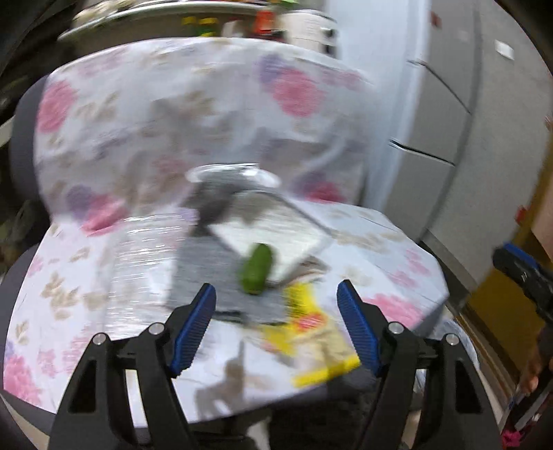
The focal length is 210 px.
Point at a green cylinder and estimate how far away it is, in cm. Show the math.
Position in the image: (256, 264)
Edge pixels: (244, 264), (269, 273)
Apparent size = √((269 - 244)² + (273 - 264)²) = 27 px
Actual size ≈ 2.9 cm
Depth = focal length · actual size / apparent size = 210 · 2.9 / 27 = 22.6 cm
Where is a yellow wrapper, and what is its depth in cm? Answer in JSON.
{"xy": [311, 332], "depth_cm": 20.1}
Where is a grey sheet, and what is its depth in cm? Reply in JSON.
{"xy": [204, 263], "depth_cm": 22.8}
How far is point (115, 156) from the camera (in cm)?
27.1
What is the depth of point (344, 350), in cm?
19.0
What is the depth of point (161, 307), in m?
0.20
